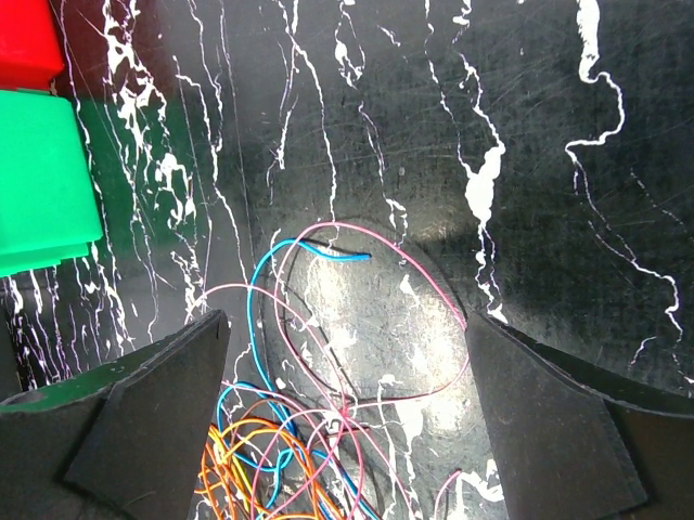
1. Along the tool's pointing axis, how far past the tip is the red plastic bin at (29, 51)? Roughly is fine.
Approximately 0.21 m.
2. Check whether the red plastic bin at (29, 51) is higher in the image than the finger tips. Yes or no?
Yes.
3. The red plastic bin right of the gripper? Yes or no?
No.
